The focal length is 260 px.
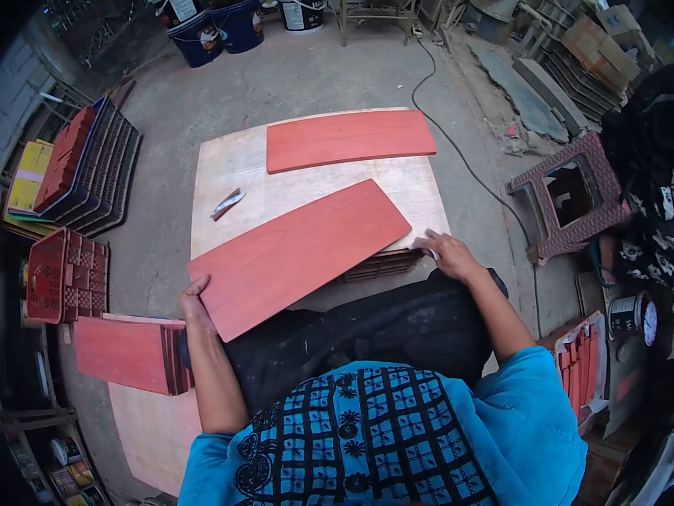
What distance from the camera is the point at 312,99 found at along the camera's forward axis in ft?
3.478

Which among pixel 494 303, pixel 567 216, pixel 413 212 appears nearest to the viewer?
pixel 494 303

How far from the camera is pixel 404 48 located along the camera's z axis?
44.60 inches

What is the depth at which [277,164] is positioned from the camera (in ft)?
1.920

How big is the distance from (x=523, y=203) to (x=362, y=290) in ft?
2.566

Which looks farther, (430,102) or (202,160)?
(430,102)

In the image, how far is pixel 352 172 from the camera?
1.900 feet

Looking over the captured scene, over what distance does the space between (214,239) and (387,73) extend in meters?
1.142

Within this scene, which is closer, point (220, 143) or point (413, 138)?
point (413, 138)

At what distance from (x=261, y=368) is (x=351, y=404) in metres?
0.205

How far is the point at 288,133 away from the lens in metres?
0.603

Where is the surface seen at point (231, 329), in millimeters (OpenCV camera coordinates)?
(-162, 116, 360)

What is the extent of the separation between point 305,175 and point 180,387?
0.560m

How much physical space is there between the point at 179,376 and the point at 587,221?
1184 mm

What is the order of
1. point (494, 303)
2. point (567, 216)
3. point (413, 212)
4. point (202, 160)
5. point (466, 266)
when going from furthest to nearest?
1. point (567, 216)
2. point (202, 160)
3. point (413, 212)
4. point (466, 266)
5. point (494, 303)

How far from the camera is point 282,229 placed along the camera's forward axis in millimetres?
454

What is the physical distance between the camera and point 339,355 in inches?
16.57

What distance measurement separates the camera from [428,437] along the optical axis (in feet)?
0.583

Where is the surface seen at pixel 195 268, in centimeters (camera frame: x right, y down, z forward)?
(-23.7, 2.4, 38.6)

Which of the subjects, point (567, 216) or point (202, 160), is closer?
point (202, 160)

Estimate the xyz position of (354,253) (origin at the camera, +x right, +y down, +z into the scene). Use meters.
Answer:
(0.032, 0.000, 0.469)

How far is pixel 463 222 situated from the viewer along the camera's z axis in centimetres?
87.4

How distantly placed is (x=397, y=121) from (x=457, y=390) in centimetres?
59.9
